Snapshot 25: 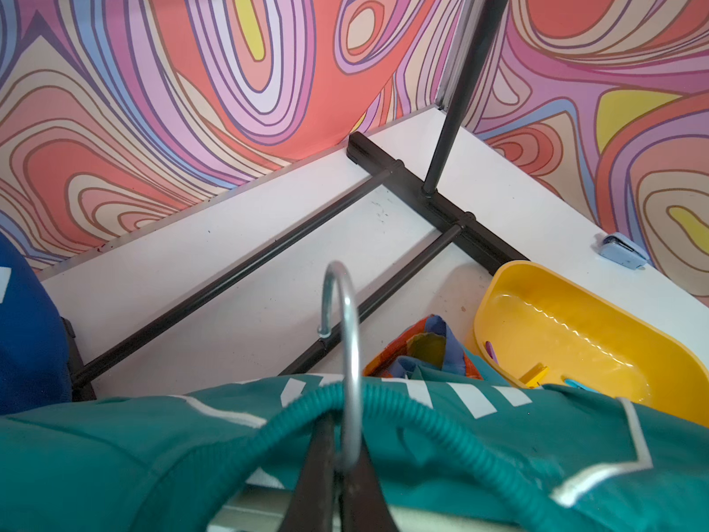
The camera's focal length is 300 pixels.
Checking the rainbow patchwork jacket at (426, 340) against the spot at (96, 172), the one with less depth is the rainbow patchwork jacket at (426, 340).
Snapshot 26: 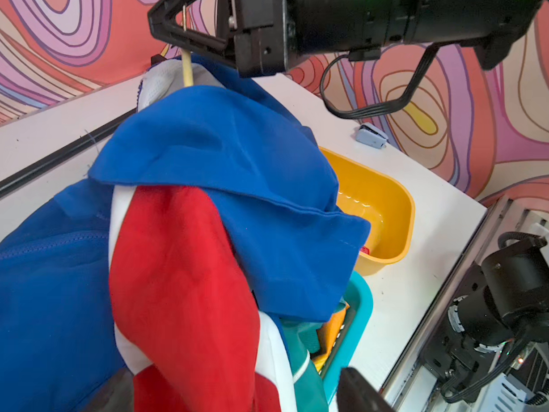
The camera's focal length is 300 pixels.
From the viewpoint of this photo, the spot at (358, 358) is 39 cm away.
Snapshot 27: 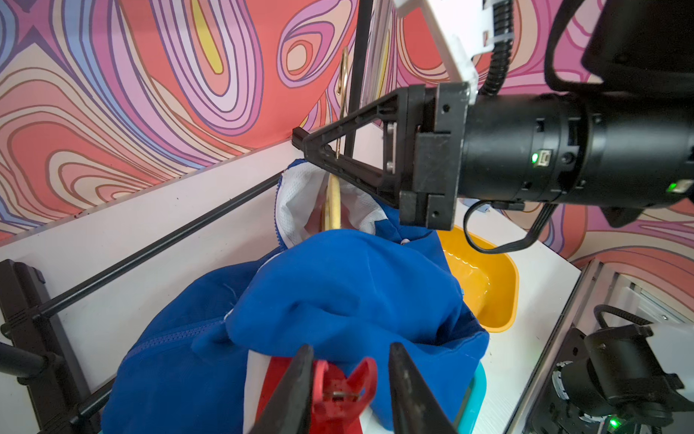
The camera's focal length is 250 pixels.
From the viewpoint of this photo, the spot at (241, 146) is 67 cm away.
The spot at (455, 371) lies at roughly 17 cm from the camera.
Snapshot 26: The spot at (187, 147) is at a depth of 15 cm.
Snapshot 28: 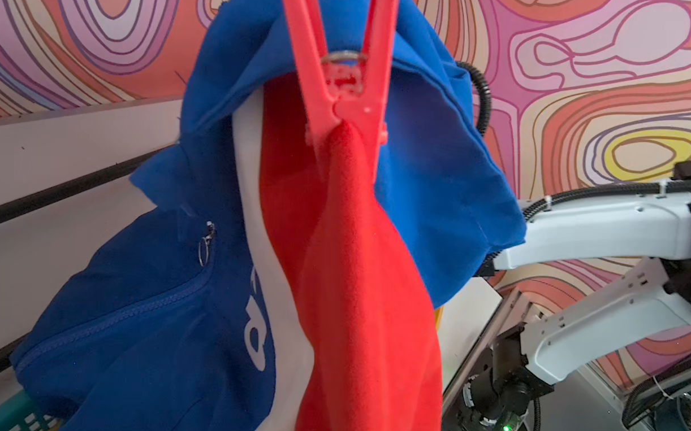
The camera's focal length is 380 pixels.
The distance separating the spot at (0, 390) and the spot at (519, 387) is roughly 60 cm.
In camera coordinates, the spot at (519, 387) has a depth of 51 cm.
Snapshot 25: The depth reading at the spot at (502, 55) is 62 cm.
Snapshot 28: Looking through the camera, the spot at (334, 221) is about 8 cm away.
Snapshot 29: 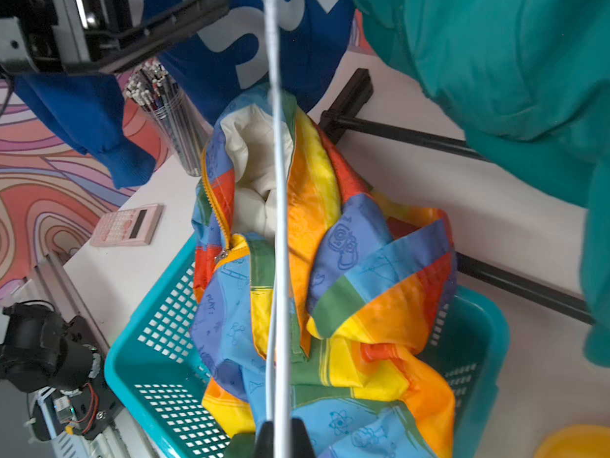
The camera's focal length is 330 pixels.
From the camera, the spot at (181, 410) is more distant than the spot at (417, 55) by 10 cm.
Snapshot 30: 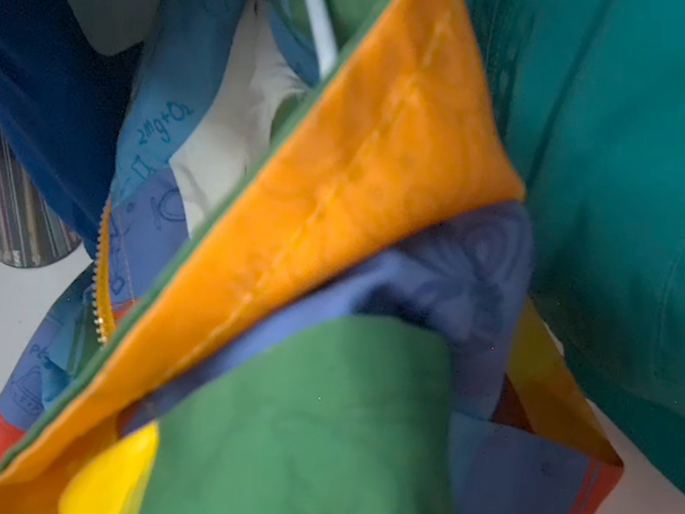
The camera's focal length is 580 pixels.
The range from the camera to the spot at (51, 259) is 56 cm.
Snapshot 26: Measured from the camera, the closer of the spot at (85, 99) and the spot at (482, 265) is the spot at (482, 265).
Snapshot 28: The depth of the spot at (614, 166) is 64 cm.
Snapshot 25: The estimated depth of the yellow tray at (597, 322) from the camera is 42 cm.
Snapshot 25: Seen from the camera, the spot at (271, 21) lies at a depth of 43 cm.
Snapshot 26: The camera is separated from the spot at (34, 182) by 44 cm.
